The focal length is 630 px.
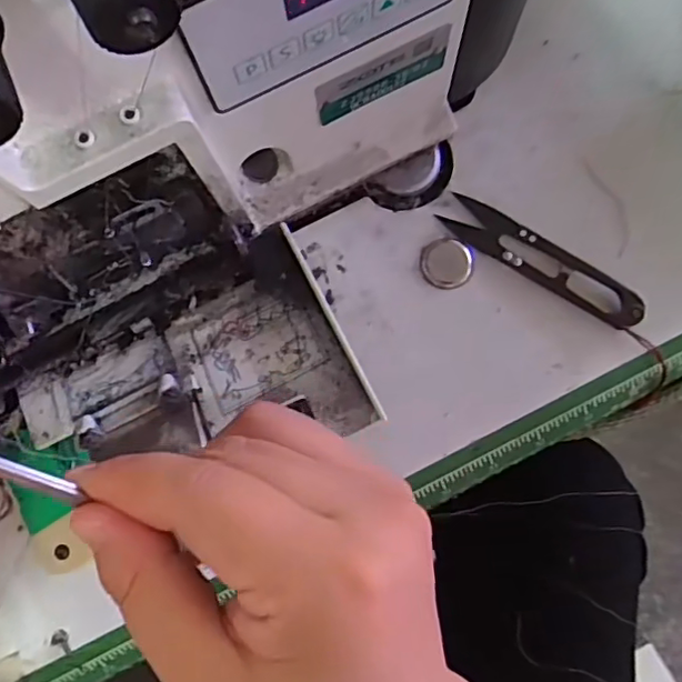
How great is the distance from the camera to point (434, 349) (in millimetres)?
296

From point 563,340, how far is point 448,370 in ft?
0.180

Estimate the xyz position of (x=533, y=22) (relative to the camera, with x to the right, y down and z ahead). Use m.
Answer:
(0.095, -0.157, 0.311)

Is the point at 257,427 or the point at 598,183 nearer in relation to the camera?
the point at 257,427

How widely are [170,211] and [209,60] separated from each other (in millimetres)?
75

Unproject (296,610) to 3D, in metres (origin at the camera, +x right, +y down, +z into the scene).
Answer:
(-0.009, 0.056, 0.131)

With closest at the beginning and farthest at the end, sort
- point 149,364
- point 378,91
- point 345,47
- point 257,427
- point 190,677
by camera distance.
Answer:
point 190,677 < point 257,427 < point 345,47 < point 378,91 < point 149,364

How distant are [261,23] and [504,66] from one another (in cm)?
16.9

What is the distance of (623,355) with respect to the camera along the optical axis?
0.290 m

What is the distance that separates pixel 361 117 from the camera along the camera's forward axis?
0.938 ft

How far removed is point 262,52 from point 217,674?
17.2 centimetres

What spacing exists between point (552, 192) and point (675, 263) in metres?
0.067

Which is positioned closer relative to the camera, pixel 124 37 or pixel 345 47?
pixel 124 37

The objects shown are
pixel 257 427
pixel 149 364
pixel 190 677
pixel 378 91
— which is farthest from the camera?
pixel 149 364

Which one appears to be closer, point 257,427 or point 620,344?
point 257,427

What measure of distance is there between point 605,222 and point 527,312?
0.060m

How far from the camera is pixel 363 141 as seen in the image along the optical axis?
0.953 ft

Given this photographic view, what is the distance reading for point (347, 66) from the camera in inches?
8.89

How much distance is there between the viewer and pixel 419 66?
0.820 ft

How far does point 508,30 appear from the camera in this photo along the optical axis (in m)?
0.278

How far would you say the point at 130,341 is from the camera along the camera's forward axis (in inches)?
11.19

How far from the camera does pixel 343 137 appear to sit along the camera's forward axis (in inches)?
11.33

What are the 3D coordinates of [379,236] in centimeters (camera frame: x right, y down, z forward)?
(1.8, -5.0, 30.1)
